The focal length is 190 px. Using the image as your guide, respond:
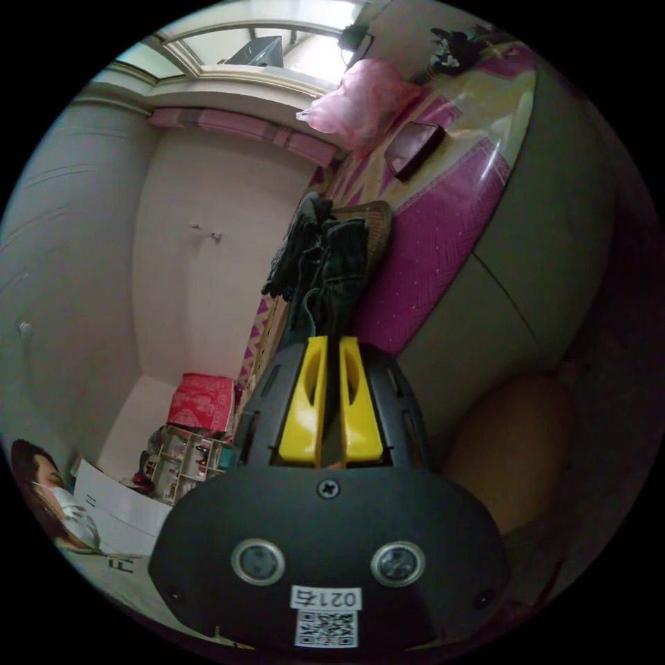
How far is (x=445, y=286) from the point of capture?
182 mm

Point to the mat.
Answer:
(375, 222)

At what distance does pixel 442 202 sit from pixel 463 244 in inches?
3.47

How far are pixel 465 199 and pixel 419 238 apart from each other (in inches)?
3.25

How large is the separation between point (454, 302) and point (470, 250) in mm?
60

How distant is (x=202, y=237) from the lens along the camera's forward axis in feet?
7.069

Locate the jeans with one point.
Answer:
(339, 277)

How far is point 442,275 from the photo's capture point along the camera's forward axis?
0.185 metres

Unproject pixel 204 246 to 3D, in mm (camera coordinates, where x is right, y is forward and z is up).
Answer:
(-1770, 2239, 1296)

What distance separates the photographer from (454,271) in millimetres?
173

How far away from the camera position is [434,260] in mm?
199

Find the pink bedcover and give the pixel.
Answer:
(442, 229)

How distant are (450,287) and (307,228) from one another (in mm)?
528

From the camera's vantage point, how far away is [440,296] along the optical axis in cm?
18.7

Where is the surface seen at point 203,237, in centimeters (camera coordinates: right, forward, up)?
(-176.6, 216.0, 141.5)

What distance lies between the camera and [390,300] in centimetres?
25.5

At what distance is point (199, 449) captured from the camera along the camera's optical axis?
9.100ft
